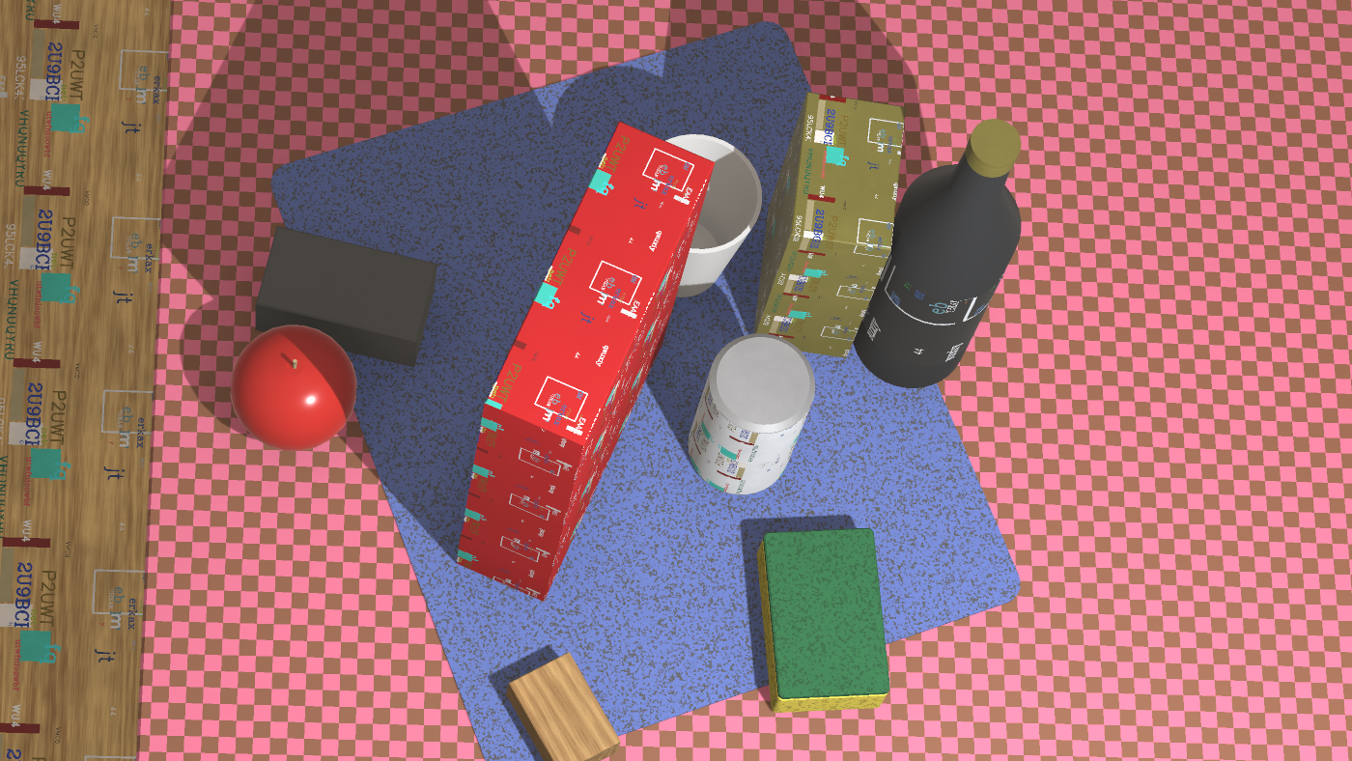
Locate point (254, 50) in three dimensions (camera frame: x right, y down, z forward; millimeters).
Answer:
(-280, -219, 2482)

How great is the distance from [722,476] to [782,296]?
120 mm

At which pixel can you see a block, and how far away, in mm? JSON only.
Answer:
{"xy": [347, 295], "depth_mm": 2375}

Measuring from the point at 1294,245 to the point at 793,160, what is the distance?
38.8 cm

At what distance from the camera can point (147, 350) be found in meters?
3.344

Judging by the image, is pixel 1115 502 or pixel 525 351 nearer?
pixel 525 351

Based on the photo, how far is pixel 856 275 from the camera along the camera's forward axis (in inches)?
91.43

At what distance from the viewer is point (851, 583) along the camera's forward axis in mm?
2352

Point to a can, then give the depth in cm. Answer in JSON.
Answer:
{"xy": [750, 413], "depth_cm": 229.5}

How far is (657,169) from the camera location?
7.104ft

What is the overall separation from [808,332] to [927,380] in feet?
0.282

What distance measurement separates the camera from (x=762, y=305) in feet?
7.905

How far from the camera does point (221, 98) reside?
2467 millimetres

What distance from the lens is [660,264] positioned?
2.144m

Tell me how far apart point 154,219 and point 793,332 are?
1.123 m

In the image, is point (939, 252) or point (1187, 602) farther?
point (1187, 602)

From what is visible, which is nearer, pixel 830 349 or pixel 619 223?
pixel 619 223

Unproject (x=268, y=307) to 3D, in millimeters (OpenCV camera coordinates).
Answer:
(-258, -46, 2368)

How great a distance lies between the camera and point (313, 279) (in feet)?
7.797
